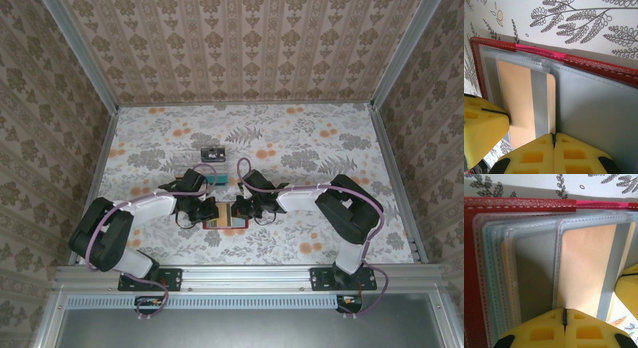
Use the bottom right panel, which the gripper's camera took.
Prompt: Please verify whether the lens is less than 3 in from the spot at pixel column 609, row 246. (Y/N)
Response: N.

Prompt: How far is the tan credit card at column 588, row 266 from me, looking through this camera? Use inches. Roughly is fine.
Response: 3 in.

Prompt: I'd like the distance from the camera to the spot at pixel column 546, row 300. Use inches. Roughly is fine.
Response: 3 in.

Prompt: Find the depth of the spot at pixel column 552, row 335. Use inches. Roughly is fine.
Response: 3 in.

